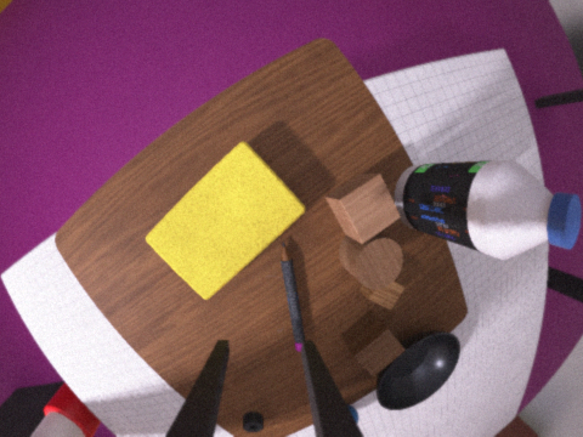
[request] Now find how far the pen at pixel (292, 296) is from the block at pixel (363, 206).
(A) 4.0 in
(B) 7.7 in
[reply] A
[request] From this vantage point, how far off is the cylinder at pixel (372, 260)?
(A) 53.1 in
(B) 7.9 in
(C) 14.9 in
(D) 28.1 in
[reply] B
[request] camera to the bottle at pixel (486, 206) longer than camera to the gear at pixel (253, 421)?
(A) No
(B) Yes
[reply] A
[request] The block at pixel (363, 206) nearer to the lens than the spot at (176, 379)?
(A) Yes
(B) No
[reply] A
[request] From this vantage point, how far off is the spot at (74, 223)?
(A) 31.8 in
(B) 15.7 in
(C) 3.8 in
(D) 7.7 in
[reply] D
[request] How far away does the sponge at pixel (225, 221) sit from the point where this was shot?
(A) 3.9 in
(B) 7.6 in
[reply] B
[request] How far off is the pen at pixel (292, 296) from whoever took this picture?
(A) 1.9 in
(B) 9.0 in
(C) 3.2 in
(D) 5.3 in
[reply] B
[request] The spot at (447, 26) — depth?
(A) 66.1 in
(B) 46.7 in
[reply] B
